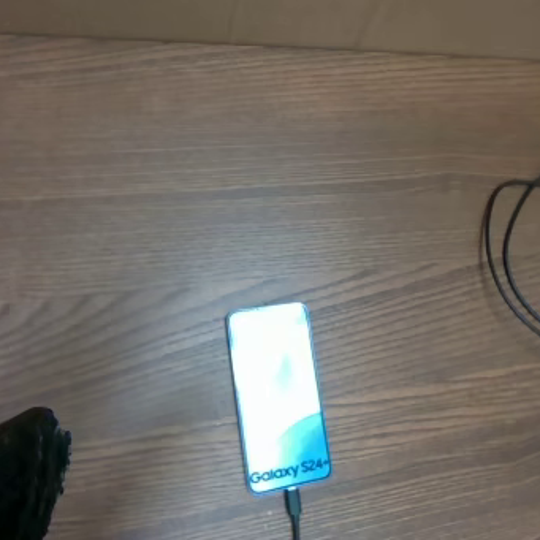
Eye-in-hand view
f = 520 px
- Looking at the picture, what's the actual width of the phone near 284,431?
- Around 7.4 cm across.
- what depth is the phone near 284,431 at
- Approximately 45.8 cm.
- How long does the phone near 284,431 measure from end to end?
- Looks like 15.9 cm.
